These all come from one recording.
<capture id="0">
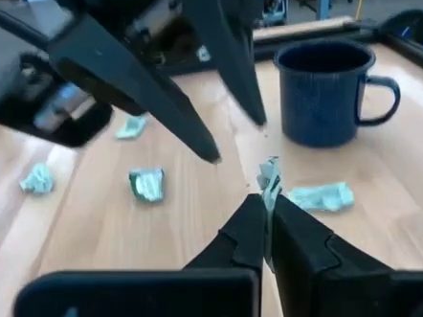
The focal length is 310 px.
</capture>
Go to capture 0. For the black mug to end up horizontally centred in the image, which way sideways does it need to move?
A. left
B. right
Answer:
A. left
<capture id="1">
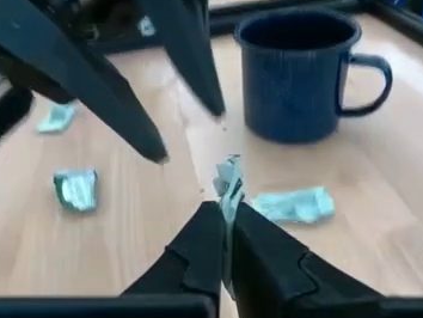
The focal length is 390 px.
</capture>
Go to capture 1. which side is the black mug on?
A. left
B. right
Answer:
B. right
